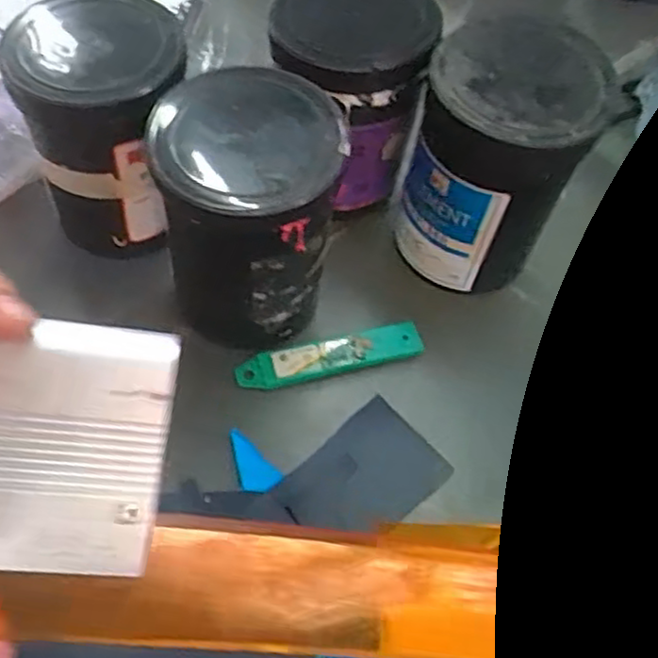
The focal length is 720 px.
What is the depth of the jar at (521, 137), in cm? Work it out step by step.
Opposite edges: (564, 22), (412, 270)
Actual size ≈ 19.4 cm
Apparent size = sqrt((564 - 412)^2 + (270 - 22)^2) = 291 px
Depth = focal length * actual size / apparent size = 720 * 19.4 / 291 = 48.0 cm
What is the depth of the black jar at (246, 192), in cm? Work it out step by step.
Opposite edges: (246, 66), (246, 349)
Actual size ≈ 18.0 cm
Apparent size = 349 - 66 = 283 px
Depth = focal length * actual size / apparent size = 720 * 18.0 / 283 = 45.8 cm
